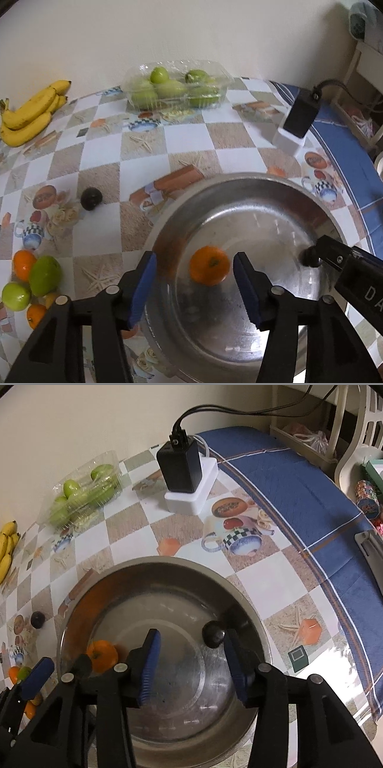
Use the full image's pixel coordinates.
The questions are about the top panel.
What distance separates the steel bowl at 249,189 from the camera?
19.5 centimeters
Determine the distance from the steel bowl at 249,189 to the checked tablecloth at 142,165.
13.7 centimeters
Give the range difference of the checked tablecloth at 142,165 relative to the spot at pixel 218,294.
7.6 centimeters
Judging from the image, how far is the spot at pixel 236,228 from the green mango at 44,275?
21.9 centimeters
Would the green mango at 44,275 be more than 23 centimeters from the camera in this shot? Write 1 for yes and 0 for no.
0
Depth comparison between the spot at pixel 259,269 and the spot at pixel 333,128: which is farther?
the spot at pixel 333,128
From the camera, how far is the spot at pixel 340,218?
20.2 centimeters
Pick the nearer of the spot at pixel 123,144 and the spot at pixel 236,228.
the spot at pixel 236,228
